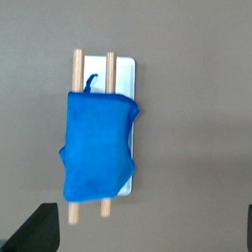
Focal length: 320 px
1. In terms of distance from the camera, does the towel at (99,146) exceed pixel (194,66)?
No
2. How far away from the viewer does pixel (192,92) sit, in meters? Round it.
0.56 m
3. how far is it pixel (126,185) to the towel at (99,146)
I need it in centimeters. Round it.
14 cm
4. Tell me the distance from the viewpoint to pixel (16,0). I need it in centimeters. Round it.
57 cm
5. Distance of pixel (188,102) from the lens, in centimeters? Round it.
56 cm
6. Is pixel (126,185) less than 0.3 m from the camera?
No
